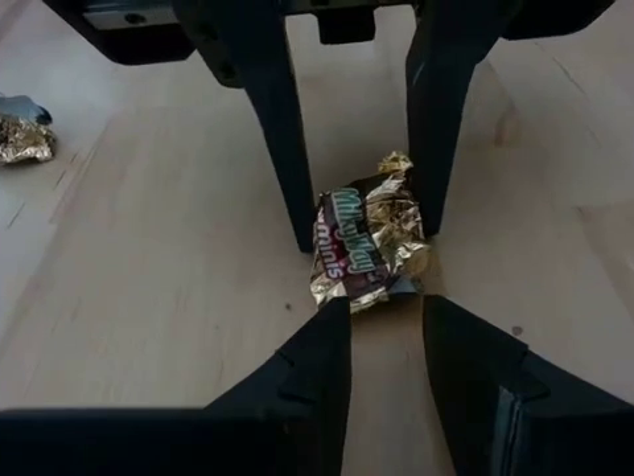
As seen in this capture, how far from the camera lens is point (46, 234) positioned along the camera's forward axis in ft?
0.545

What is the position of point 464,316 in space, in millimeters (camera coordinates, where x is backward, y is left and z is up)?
(-89, -31, -17)

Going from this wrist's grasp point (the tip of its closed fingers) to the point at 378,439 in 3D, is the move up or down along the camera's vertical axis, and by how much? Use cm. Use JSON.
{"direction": "down", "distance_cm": 2.8}

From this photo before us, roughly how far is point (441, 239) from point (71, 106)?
0.203 metres

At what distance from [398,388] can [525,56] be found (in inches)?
6.82

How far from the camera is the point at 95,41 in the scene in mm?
149

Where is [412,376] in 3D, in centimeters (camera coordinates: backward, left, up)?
(-10.9, -2.5, -3.6)

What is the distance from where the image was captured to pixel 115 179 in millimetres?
182

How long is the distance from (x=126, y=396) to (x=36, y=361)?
0.034 m

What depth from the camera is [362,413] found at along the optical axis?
0.105m

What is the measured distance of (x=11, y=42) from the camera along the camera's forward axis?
0.978ft

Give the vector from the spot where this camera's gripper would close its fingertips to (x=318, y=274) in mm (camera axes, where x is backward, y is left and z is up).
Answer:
(-12, 16, 10)

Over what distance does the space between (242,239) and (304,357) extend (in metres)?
0.083

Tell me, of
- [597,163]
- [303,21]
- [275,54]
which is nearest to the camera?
[275,54]

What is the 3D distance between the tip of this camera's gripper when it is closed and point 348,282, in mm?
14

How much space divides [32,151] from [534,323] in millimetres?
212

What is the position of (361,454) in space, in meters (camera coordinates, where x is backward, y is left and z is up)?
(-0.099, -0.011, -0.051)

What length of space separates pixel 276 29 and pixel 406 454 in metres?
0.112

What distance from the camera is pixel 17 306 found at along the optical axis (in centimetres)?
14.5

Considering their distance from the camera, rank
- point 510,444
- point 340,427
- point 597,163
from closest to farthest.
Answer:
point 510,444 → point 340,427 → point 597,163

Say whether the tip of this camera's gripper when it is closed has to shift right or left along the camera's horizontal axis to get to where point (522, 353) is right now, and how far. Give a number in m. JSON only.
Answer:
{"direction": "right", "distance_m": 0.018}

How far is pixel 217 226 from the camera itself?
0.508 feet

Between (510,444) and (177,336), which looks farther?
(177,336)

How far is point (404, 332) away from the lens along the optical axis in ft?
0.383

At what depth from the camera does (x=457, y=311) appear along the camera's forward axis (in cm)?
9.2

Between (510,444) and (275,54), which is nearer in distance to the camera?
(510,444)

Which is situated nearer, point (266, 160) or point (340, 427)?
point (340, 427)
